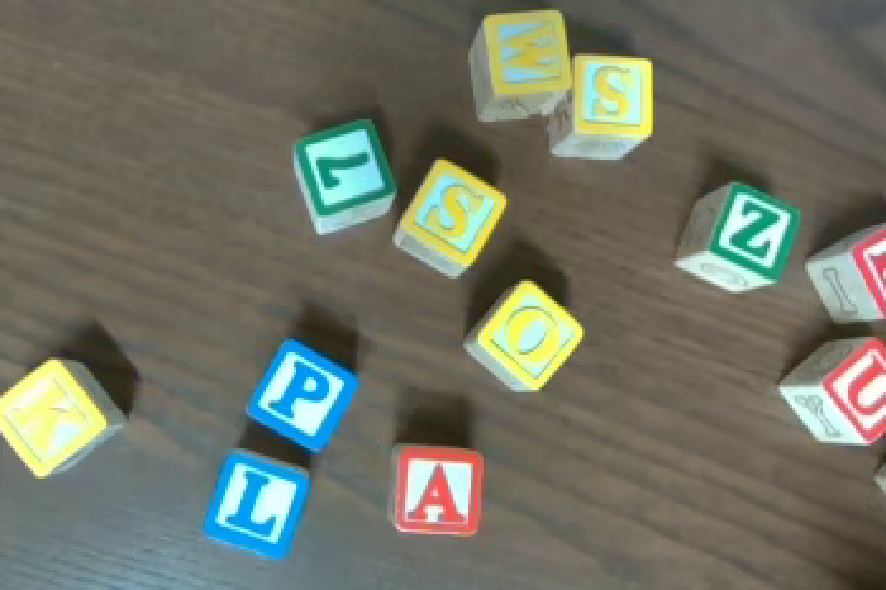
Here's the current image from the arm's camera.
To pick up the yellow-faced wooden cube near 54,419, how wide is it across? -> about 0.035 m
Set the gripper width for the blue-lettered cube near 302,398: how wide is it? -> about 0.030 m
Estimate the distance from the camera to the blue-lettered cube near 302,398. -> about 0.286 m
